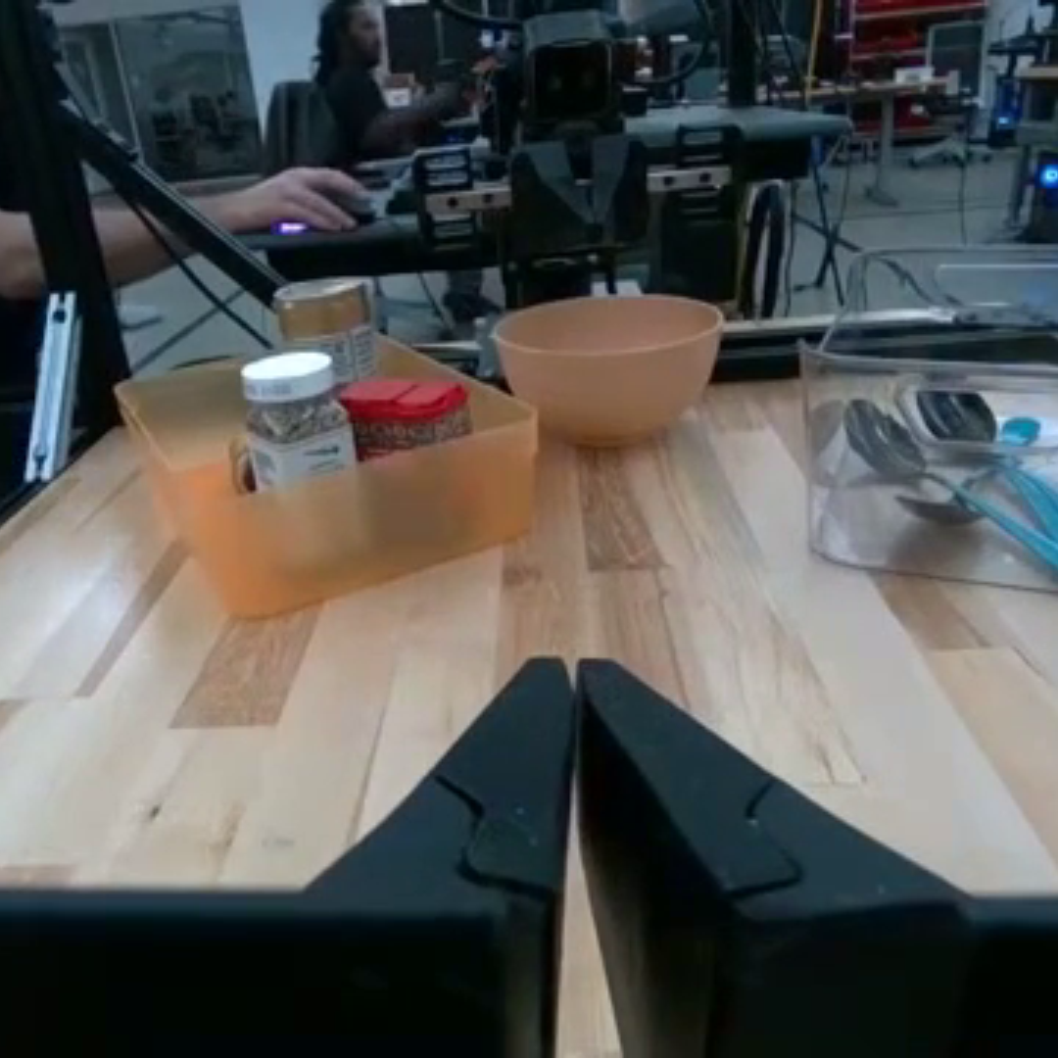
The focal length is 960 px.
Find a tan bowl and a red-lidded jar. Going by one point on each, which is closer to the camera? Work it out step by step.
Tan bowl: at (609, 357), depth ≈ 56.5 cm
Red-lidded jar: at (407, 412), depth ≈ 48.1 cm
Comparison: 48.1 < 56.5
Closer: red-lidded jar
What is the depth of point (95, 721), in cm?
40.3
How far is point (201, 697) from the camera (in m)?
0.412
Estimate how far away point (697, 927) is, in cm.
6.4
